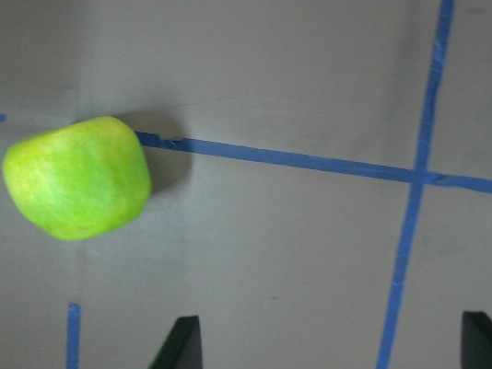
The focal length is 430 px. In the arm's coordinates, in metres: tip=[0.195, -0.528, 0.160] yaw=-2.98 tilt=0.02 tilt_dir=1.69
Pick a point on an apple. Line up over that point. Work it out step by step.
Apple: at (76, 178)
Going straight down, the gripper lands at: (313, 217)
Gap right in the image ≈ -0.142 m
Gap up in the image ≈ 0.042 m
Image right, in the arm's axes = (cos(yaw), sin(yaw)) = (cos(-2.98), sin(-2.98)) = (-0.987, -0.161)
Image up, in the arm's axes = (-sin(yaw), cos(yaw)) = (0.161, -0.987)
Move = gap right · image right + gap up · image up = -0.142 · (-0.987, -0.161) + 0.042 · (0.161, -0.987) = (0.147, -0.019) m
Target = tip + move = (0.195, -0.528) + (0.147, -0.019) = (0.342, -0.547) m
Distance to move = √(0.147² + (-0.019)²) = 0.148 m
Lined up before moving (within 0.02 m)? 0.148 ≥ 0.02, so no
